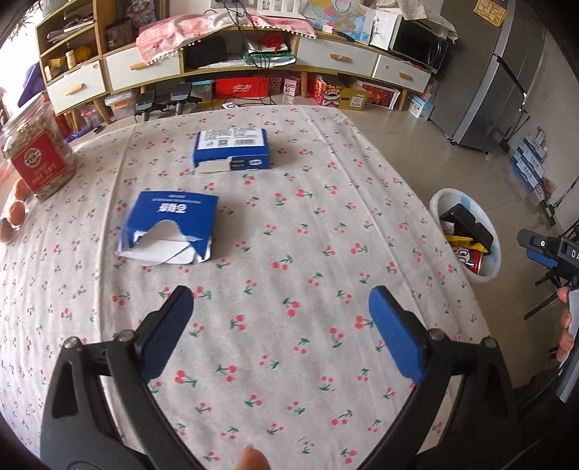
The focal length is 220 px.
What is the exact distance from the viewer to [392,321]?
0.268ft

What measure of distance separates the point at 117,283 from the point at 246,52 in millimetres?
1130

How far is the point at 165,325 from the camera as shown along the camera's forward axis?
76 mm

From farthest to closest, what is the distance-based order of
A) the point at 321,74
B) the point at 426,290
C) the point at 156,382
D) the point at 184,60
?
the point at 321,74 > the point at 184,60 > the point at 426,290 > the point at 156,382

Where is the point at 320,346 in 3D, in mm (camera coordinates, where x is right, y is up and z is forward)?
(33, -97, 160)

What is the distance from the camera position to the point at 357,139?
34.3 cm

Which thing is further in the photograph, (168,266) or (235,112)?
(235,112)

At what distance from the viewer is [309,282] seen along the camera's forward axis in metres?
0.192

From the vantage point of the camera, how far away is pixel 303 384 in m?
0.142

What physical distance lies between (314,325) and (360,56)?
50.72 inches

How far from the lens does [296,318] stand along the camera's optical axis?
172 mm

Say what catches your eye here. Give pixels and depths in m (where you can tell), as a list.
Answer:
- red label [36, 156]
- bench [311, 253]: 0.208 m

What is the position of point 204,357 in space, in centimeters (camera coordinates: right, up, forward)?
(-5.9, -10.2, 14.6)

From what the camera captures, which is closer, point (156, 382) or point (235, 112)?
point (156, 382)

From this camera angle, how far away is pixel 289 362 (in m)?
0.151

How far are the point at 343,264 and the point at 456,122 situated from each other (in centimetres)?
163.7

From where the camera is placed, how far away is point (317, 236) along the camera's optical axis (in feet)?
0.718

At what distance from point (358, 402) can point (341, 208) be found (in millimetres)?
199
